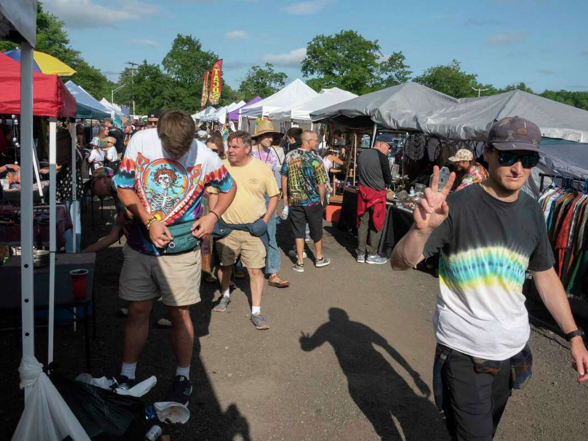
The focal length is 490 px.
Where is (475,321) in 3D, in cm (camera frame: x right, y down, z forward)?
(81, 45, 217)

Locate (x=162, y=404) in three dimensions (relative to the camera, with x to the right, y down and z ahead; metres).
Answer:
(-0.86, 1.20, 3.23)

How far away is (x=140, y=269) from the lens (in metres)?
3.21

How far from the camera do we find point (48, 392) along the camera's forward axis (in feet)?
7.06

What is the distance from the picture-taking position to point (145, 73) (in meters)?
71.1

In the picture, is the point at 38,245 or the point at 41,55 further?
the point at 41,55

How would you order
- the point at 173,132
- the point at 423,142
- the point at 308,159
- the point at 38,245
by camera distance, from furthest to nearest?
1. the point at 423,142
2. the point at 308,159
3. the point at 38,245
4. the point at 173,132

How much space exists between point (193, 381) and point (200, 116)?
32273 mm

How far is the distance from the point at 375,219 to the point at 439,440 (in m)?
4.65

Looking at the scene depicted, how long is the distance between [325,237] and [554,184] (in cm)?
455

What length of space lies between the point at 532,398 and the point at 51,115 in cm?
444

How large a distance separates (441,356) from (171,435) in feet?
6.31

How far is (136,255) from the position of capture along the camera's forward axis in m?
3.22

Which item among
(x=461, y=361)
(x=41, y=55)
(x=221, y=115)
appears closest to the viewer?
(x=461, y=361)

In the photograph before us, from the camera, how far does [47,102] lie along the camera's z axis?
3800mm

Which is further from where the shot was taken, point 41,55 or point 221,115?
point 221,115

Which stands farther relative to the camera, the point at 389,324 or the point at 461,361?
the point at 389,324

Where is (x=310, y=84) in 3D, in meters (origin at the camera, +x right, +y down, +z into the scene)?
(2.06, -16.48, 59.68)

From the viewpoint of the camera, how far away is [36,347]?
14.3 ft

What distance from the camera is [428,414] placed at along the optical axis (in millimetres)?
3640

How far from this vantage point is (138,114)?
7599 centimetres

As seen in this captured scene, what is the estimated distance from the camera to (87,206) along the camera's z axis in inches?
459

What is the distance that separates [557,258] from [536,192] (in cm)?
152
